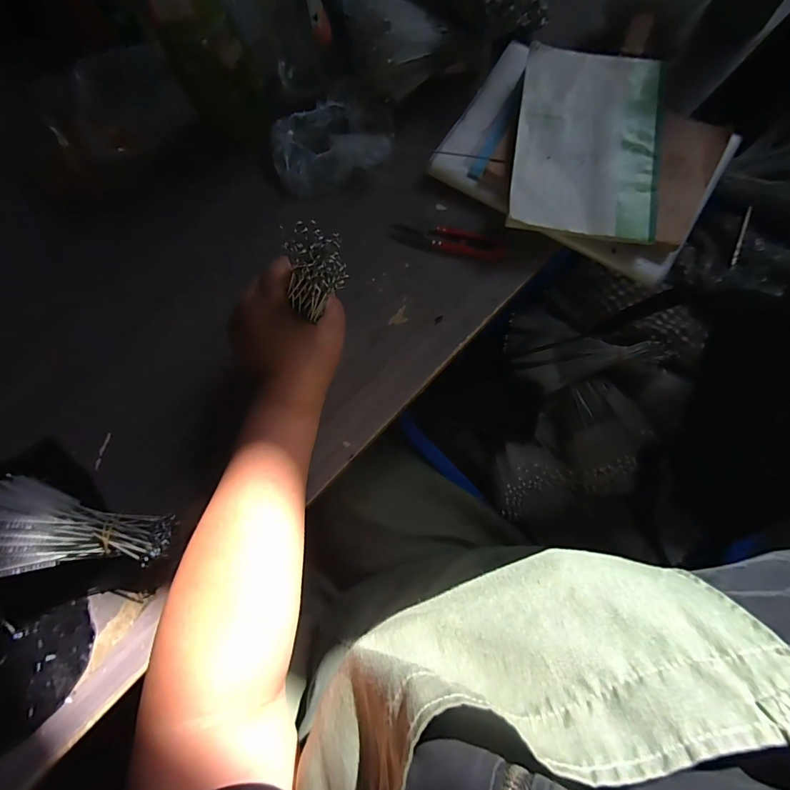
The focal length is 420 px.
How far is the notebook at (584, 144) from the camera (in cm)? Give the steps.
Opposite edges: (586, 52), (586, 236)
True size ≈ 17.9 cm
Size in pixels = 236 - 52 = 184 px
Depth = focal length × true size / size in pixels = 420 × 17.9 / 184 = 40.9 cm
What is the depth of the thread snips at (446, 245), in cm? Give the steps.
Opposite edges: (391, 230), (503, 252)
True size ≈ 11.7 cm
Size in pixels = √((503 - 391)² + (252 - 230)²) = 114 px
Depth = focal length × true size / size in pixels = 420 × 11.7 / 114 = 43.1 cm
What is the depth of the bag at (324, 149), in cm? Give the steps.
Opposite edges: (270, 146), (392, 146)
True size ≈ 12.9 cm
Size in pixels = 392 - 270 = 122 px
Depth = focal length × true size / size in pixels = 420 × 12.9 / 122 = 44.4 cm
